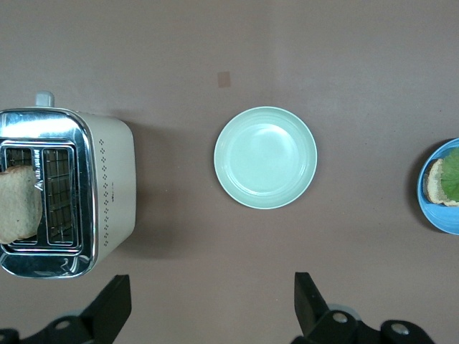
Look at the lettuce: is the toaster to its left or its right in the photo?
left
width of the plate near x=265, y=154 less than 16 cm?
no
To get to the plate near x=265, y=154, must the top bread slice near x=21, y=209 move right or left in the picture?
right
